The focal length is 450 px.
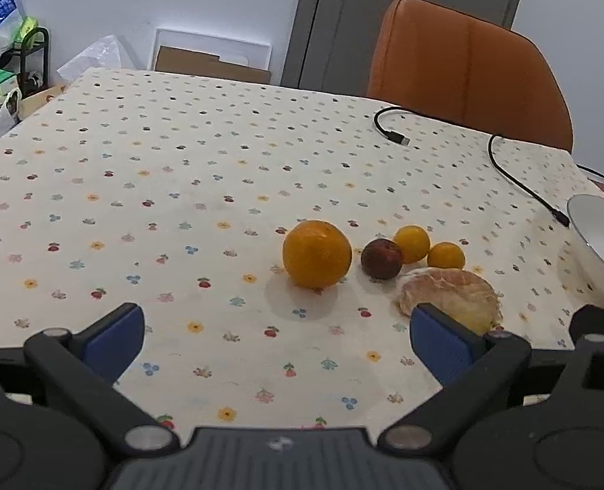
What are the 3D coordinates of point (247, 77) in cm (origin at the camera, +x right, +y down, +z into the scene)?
(-20.1, -62.9, 158.0)

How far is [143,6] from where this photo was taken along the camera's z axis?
143.7cm

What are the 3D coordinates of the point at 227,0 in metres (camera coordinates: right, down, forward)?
(-0.273, -0.909, 1.467)

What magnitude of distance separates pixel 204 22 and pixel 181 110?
1.330 m

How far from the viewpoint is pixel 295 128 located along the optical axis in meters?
0.428

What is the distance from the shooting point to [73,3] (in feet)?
4.549

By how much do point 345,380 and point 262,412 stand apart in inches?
1.75

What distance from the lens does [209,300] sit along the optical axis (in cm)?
22.3

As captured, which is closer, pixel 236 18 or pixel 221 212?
pixel 221 212

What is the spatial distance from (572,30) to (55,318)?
5.355 ft

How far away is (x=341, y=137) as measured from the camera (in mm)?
438

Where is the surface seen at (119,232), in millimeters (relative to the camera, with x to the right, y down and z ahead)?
(-107, -6, 246)

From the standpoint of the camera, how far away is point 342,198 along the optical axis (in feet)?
1.111

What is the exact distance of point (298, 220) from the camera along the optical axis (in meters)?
0.301

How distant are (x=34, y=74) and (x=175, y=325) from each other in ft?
5.917

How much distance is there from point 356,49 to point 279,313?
62.74 inches

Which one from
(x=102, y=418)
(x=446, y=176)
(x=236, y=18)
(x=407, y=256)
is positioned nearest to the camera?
(x=102, y=418)

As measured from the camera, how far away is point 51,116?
34.0 centimetres

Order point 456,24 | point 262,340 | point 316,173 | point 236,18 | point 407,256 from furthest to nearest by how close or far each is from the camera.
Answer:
point 236,18 > point 456,24 > point 316,173 > point 407,256 > point 262,340

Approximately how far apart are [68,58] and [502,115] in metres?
1.623

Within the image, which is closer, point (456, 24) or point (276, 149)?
point (276, 149)

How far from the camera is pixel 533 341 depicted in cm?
24.8

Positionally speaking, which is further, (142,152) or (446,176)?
(446,176)
